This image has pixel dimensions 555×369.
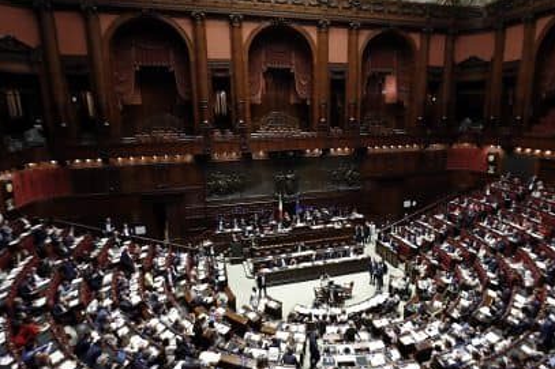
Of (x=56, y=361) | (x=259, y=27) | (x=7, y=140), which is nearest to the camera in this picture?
(x=56, y=361)

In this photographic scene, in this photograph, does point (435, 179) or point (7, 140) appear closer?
point (7, 140)

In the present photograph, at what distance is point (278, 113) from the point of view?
2132 cm

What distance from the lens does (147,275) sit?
13182mm

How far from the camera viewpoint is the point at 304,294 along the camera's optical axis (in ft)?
46.6

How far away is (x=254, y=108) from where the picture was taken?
69.7ft

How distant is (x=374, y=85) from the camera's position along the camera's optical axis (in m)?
22.2

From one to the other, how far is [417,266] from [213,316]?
812cm

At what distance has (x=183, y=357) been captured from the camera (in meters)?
8.72

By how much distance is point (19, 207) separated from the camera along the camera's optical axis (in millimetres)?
15381

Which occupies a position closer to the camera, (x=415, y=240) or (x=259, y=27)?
(x=415, y=240)

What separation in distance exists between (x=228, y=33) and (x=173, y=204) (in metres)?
9.07

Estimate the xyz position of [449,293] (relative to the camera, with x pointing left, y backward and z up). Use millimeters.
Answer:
(-5615, -11467, -3543)

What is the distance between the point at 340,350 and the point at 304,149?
12.1m

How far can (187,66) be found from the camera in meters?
19.3

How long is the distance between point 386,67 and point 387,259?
11.6 meters

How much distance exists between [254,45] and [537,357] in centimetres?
1837

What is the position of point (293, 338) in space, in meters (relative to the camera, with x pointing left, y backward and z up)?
(-0.49, -10.10, -4.23)

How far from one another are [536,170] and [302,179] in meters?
12.0

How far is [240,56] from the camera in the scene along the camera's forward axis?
61.6ft

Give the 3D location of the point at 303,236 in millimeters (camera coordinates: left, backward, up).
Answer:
(-1361, -18167, -2562)

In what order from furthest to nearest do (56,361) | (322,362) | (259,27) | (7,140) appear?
(259,27), (7,140), (322,362), (56,361)
